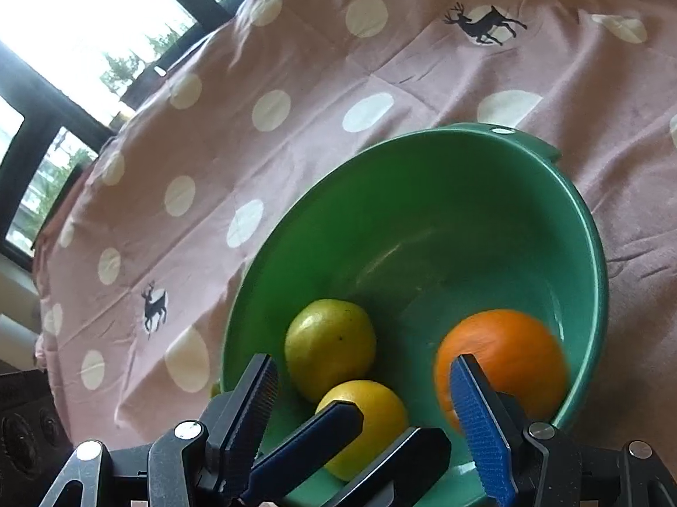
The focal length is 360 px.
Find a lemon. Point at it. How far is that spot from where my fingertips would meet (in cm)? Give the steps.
Where the fingertips would meet: at (366, 366), depth ~ 12.9 cm
Lemon: at (331, 338), depth ~ 20.2 cm
Forward = object depth - fingertip depth = 20.2 - 12.9 = 7.3 cm
Right of the fingertips ~ -1.9 cm
Down from the fingertips ~ 0.4 cm
Distance = sqrt(forward**2 + right**2 + down**2) = sqrt(7.3**2 + (-1.9)**2 + 0.4**2) = 7.6 cm
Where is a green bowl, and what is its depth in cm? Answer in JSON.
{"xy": [435, 228], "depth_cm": 23.1}
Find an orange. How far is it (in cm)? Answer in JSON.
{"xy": [519, 356], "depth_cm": 12.5}
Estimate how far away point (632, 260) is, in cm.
16.2
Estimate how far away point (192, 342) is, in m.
0.327
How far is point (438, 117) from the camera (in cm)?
30.2
